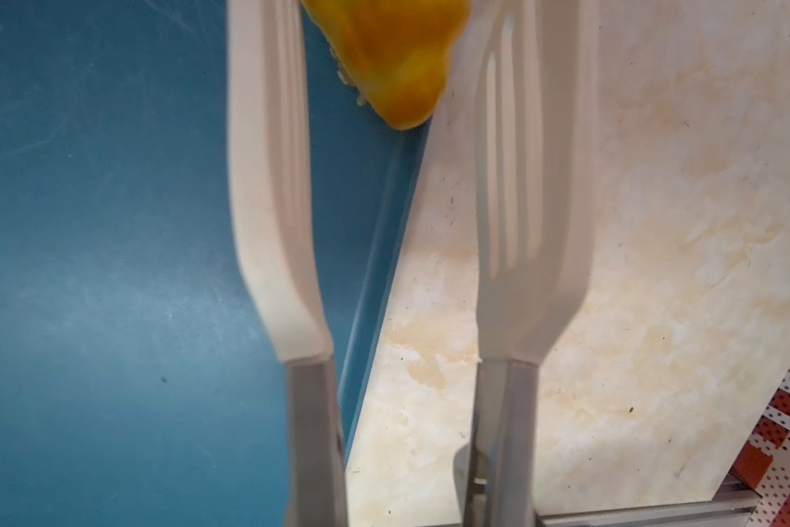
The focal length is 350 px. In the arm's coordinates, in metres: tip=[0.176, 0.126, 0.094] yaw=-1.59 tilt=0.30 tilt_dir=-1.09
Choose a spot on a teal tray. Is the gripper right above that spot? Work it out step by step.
Teal tray: pixel (64, 264)
Where the gripper would land: (363, 364)
Offset right in the image ~ -0.102 m
Offset up in the image ~ 0.049 m
Image right, in the arm's axes = (cos(yaw), sin(yaw)) = (cos(-1.59), sin(-1.59)) = (-0.019, -1.000)
Image up, in the arm's axes = (-sin(yaw), cos(yaw)) = (1.000, -0.019)
Move = offset right * image right + offset up * image up = -0.102 * (-0.019, -1.000) + 0.049 * (1.000, -0.019) = (0.051, 0.101) m
New position = tip + move = (0.176, 0.126) + (0.051, 0.101) = (0.227, 0.227) m
Length of the move = sqrt(0.051**2 + 0.101**2) = 0.113 m
Lined up (within 0.02 m)? 0.113 >= 0.02, so no
